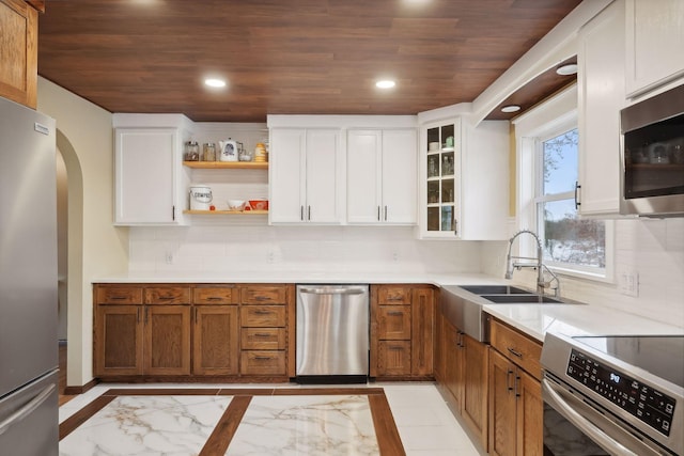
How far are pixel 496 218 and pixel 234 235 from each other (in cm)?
244

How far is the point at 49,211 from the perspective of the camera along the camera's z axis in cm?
173

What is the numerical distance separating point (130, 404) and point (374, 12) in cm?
311

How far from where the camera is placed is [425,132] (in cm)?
382

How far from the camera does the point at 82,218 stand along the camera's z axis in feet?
11.2

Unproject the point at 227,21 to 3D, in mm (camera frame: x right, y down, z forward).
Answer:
(-571, -1025, 2146)

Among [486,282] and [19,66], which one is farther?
[486,282]

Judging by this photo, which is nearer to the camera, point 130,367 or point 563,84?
point 563,84

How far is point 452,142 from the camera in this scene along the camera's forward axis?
3656 mm

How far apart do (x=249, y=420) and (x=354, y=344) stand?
103cm

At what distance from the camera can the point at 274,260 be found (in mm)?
4230

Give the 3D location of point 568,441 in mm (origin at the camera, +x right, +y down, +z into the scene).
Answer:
(775, 733, 1481)

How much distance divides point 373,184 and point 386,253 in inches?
29.1

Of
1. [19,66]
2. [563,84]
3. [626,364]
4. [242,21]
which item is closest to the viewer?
[626,364]

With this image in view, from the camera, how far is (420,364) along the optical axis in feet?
11.7

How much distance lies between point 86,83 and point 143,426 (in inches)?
94.2

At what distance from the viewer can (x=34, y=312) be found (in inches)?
63.3

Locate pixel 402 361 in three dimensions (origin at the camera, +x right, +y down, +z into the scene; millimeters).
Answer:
(501, 1108, 3584)

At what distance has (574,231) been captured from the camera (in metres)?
2.85

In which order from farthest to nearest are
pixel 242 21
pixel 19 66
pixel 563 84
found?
pixel 563 84
pixel 242 21
pixel 19 66

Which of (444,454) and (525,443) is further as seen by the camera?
(444,454)

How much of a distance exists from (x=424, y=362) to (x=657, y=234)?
207cm

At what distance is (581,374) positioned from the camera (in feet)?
4.58
